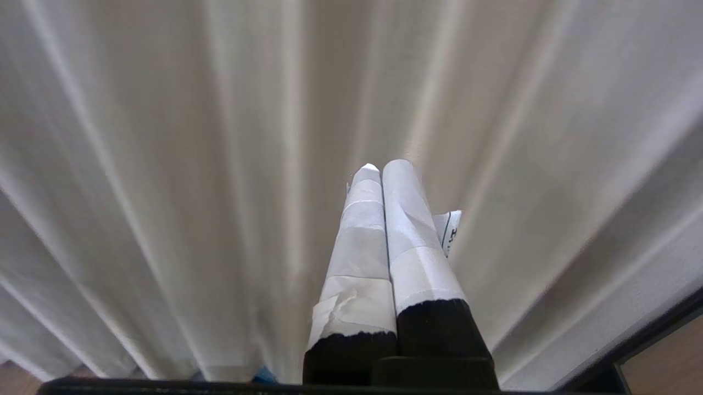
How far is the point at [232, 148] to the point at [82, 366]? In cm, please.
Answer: 90.4
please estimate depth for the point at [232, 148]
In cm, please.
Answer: 55.5
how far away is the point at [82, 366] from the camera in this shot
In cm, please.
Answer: 98.3
